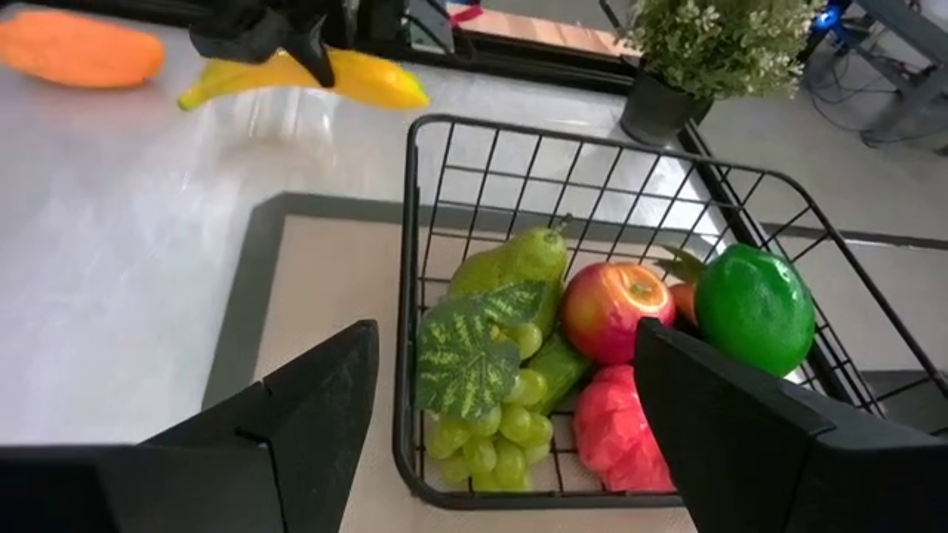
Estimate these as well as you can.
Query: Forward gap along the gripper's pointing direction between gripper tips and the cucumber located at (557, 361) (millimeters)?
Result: About 162 millimeters along the axis.
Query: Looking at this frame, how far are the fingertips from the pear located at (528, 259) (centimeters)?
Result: The gap is 17.9 centimeters.
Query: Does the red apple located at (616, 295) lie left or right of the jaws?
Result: right
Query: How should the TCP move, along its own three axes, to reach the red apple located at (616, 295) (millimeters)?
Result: The gripper should go 73 millimeters right, 59 millimeters down and 157 millimeters forward.
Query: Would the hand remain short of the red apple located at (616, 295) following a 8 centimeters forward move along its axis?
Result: Yes
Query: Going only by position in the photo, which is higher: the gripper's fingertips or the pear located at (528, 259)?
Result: The pear located at (528, 259) is higher in the photo.
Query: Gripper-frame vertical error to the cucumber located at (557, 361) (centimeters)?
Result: The TCP, moving up or down in the end effector's frame to center on the cucumber located at (557, 361), needs to go 10.7 centimeters down.
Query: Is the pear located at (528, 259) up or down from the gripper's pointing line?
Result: In the tool frame, the vertical direction toward the pear located at (528, 259) is down.
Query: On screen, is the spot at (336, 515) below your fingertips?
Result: Yes.
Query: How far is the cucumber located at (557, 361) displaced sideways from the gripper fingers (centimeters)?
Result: 4.3 centimeters right, roughly.
